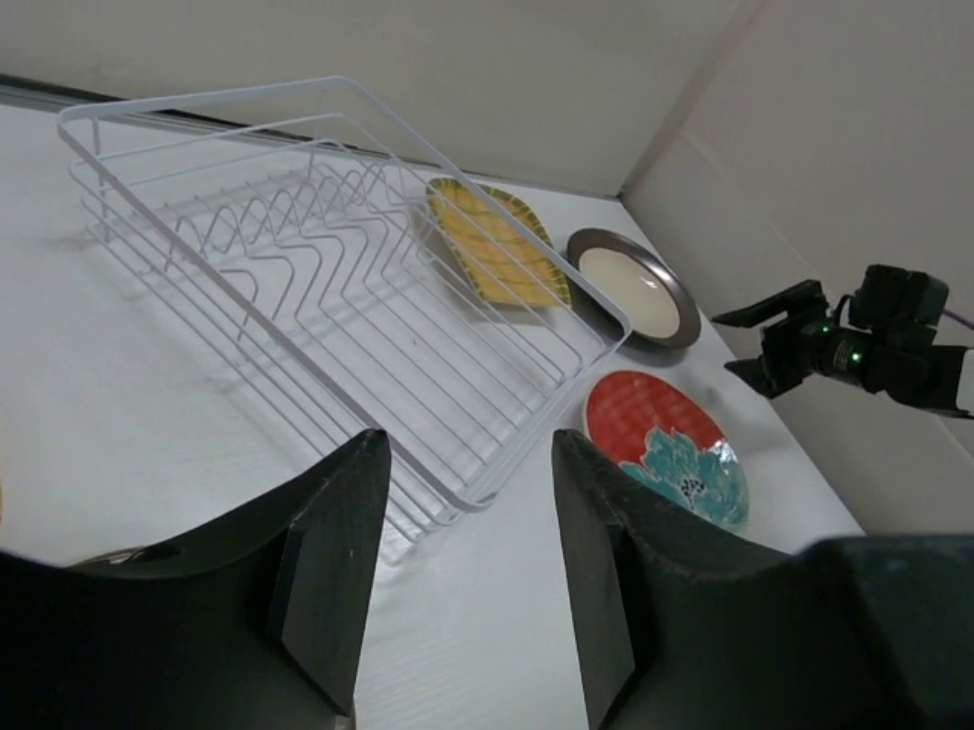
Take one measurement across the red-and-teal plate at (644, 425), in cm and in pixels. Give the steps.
True size ≈ 20.6 cm
Edge pixels: (591, 393), (746, 490)
Size in pixels = sqrt((746 - 591)^2 + (490 - 393)^2) = 183 px
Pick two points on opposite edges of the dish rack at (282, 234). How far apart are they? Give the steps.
True size ≈ 44.1 cm
Edge pixels: (187, 96), (525, 450)
Size in pixels = sqrt((525 - 187)^2 + (450 - 96)^2) = 489 px
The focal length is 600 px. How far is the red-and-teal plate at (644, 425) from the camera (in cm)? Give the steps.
Distance = focal length * true size / size in pixels = 600 * 20.6 / 183 = 67.5 cm
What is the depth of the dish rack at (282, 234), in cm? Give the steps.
Distance = focal length * true size / size in pixels = 600 * 44.1 / 489 = 54.1 cm
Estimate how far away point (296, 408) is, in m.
0.476
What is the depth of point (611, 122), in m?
0.919
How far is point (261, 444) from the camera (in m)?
0.441
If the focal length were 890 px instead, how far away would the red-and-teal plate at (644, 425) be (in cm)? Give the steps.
Distance = focal length * true size / size in pixels = 890 * 20.6 / 183 = 100.2 cm
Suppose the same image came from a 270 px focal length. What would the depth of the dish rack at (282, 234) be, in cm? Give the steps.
Distance = focal length * true size / size in pixels = 270 * 44.1 / 489 = 24.3 cm
